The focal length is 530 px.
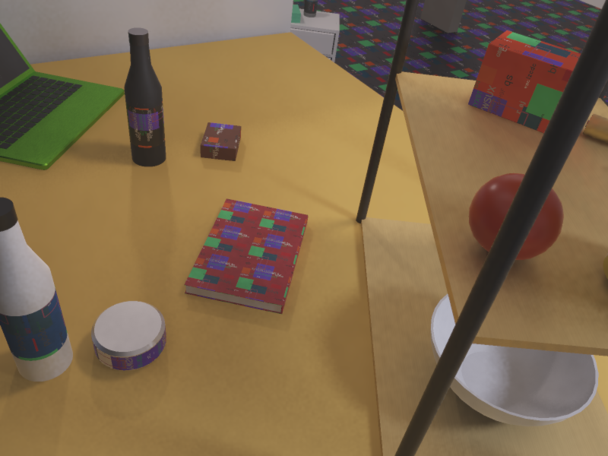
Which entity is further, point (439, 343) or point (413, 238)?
point (413, 238)

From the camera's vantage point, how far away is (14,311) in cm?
53.0

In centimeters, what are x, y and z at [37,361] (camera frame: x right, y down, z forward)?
(-29.3, 14.7, 58.5)

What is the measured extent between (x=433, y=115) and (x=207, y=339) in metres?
0.396

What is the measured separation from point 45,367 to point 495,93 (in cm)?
61.4

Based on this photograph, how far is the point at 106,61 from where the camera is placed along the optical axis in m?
1.245

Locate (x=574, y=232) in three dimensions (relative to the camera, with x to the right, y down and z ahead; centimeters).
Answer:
(25.1, 0.4, 49.3)

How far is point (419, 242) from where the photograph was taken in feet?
2.821

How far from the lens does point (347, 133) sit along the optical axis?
3.667 feet

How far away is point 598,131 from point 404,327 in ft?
1.112

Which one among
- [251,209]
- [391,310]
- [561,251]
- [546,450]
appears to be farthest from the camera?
[251,209]

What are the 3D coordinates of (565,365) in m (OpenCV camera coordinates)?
(0.322, 0.170, 0.654)

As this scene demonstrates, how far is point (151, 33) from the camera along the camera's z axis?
4.335 feet

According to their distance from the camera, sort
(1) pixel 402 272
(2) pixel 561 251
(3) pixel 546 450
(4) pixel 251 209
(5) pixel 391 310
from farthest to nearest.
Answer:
(4) pixel 251 209
(1) pixel 402 272
(5) pixel 391 310
(3) pixel 546 450
(2) pixel 561 251

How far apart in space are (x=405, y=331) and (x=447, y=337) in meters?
0.057

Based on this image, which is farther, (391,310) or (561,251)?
(391,310)

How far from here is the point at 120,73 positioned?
3.958 ft

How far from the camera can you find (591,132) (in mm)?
632

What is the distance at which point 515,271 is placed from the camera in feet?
1.450

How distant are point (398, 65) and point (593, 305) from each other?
16.44 inches

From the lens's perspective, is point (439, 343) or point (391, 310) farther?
point (391, 310)

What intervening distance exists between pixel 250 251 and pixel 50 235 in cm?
29.8

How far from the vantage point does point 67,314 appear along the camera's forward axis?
68.4 cm
